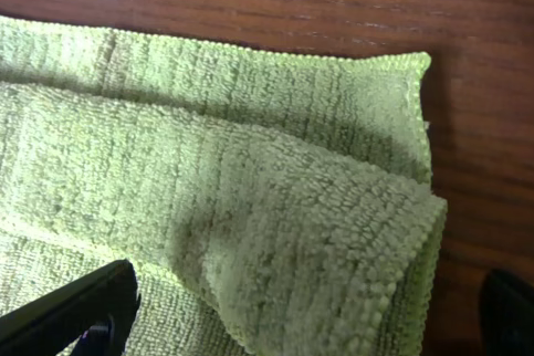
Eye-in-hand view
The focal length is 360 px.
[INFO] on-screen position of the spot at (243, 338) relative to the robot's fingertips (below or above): Below
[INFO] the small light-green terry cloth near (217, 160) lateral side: Left
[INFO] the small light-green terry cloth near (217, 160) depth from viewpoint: 0.11 m
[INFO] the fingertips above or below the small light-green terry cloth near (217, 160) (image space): Below
